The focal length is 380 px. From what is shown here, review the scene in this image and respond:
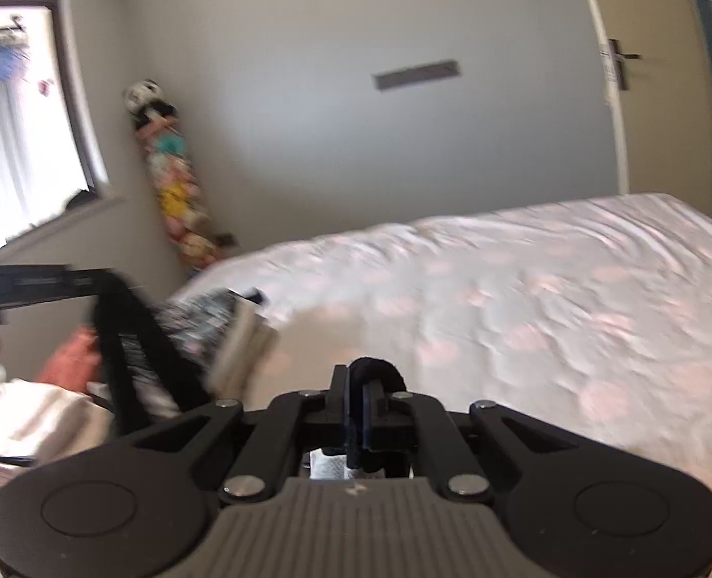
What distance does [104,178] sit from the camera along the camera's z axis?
5.567 ft

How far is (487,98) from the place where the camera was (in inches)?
65.34

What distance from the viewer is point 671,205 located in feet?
2.831

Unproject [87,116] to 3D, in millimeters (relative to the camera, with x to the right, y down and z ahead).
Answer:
(-1470, -936, 1541)

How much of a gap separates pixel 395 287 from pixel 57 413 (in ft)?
2.427

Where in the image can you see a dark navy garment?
(379, 367)

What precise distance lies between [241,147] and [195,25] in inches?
34.08

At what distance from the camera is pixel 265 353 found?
0.725 meters

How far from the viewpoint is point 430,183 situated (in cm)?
191.1

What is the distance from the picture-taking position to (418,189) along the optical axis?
6.362 feet

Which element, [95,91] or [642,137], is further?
[95,91]

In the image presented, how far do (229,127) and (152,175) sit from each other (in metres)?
0.545

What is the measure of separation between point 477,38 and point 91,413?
207.0 centimetres

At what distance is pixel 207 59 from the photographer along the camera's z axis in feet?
5.952

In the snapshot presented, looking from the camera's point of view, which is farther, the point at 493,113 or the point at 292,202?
the point at 292,202

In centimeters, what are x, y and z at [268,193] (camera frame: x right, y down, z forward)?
(-51.4, -56.0, 214.0)

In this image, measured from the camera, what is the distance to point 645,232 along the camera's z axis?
2.519 ft

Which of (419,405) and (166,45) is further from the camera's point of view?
(166,45)
